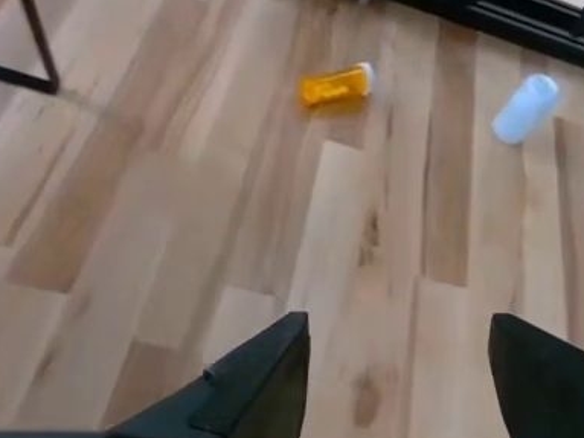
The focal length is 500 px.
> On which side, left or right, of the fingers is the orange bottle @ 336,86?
My answer: left.
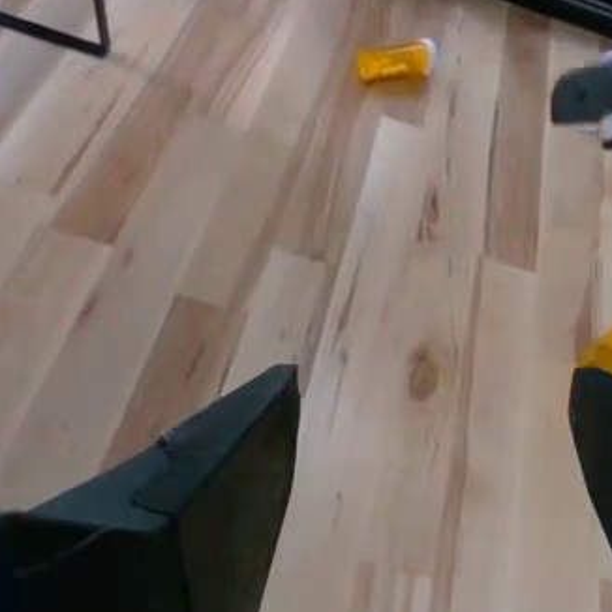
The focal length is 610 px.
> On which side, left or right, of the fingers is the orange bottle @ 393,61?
My answer: left.
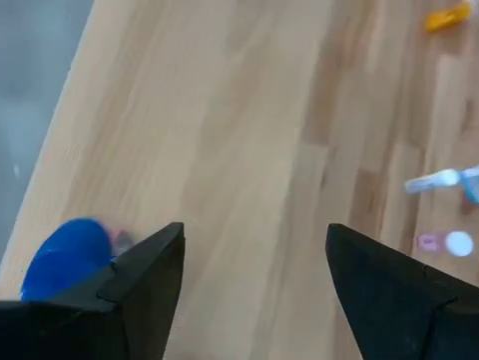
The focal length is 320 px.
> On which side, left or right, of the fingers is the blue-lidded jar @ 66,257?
My answer: left.
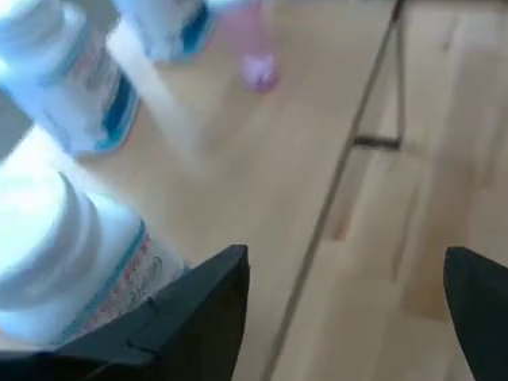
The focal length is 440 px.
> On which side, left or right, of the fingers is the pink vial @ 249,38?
My answer: left.
